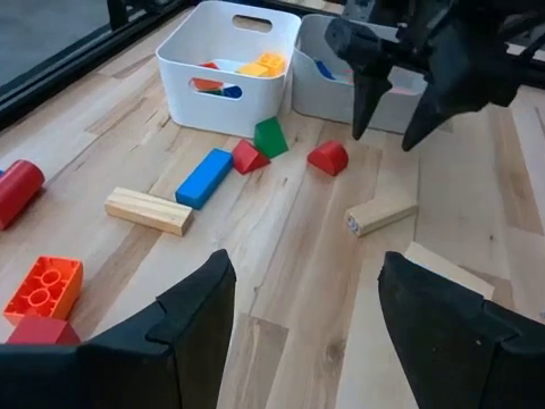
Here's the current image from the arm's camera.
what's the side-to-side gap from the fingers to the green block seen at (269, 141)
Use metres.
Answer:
left: 0.013 metres
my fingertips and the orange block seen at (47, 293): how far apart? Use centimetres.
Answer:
22.8 centimetres
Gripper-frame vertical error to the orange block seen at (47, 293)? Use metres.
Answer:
down: 0.089 metres
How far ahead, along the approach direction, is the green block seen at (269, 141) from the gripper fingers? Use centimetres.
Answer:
31.5 centimetres
